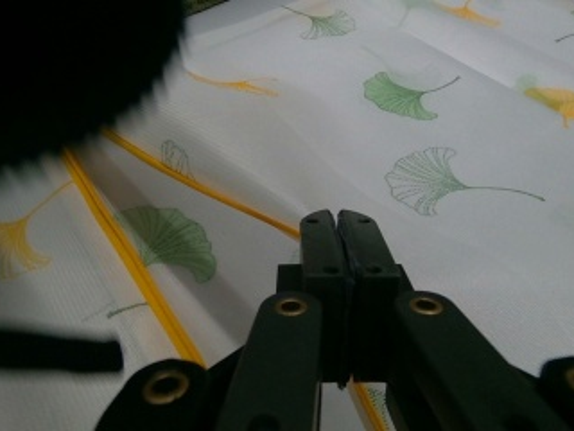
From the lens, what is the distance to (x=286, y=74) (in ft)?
0.84

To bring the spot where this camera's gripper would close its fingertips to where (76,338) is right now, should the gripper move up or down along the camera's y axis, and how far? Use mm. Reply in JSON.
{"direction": "down", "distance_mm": 41}

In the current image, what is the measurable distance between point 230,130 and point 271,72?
0.06 meters

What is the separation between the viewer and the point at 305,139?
22.1 centimetres

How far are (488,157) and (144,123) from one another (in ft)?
0.64

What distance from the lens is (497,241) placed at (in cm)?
18.3

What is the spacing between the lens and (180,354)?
149mm

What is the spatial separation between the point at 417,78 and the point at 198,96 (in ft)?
0.47

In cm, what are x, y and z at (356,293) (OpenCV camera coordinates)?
(1.4, 1.6, 7.8)

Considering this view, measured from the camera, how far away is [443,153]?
8.55 inches

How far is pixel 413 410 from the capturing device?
66 millimetres

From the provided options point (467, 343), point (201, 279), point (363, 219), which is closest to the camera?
point (467, 343)

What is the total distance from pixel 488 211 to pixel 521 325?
0.197ft

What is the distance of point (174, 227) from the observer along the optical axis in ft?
0.60

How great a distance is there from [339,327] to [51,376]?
0.12m

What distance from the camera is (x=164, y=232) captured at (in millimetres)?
181

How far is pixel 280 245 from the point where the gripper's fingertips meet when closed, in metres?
0.07

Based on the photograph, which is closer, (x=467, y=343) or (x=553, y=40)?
(x=467, y=343)

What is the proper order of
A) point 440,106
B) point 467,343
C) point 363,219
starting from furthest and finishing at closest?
point 440,106 → point 363,219 → point 467,343

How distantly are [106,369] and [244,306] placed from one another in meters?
0.06

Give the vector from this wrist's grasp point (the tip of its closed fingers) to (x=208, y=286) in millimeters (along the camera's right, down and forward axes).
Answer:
(-46, 23, 54)

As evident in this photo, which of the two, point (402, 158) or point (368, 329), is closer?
point (368, 329)

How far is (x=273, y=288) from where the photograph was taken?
0.17 m

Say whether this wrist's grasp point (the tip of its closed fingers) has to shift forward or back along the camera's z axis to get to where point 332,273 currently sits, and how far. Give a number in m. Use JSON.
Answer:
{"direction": "back", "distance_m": 0.032}

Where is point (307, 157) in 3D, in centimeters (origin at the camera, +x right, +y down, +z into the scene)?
(1.1, -3.2, 21.2)

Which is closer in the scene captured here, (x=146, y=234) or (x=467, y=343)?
(x=467, y=343)

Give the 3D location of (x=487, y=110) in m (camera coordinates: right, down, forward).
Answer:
(0.127, -0.066, 0.240)
